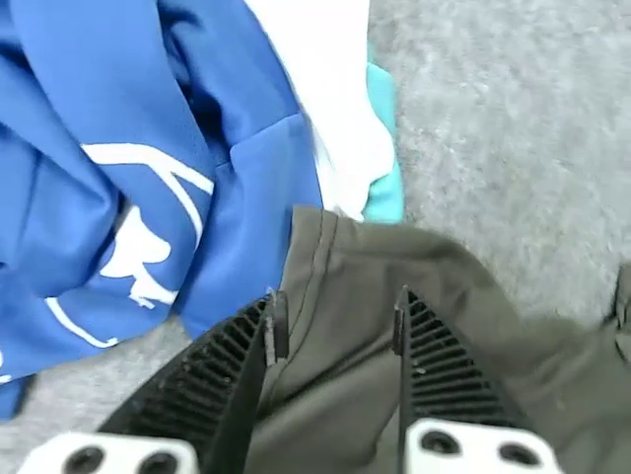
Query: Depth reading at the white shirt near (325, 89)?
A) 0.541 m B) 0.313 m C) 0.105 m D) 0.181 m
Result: D
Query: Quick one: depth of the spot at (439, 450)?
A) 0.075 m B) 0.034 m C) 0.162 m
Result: A
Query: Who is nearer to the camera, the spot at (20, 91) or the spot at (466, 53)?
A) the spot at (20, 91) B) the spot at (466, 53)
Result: A
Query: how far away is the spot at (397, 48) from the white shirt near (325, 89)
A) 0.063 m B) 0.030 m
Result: A
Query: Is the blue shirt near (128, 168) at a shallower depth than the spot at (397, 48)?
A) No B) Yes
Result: B
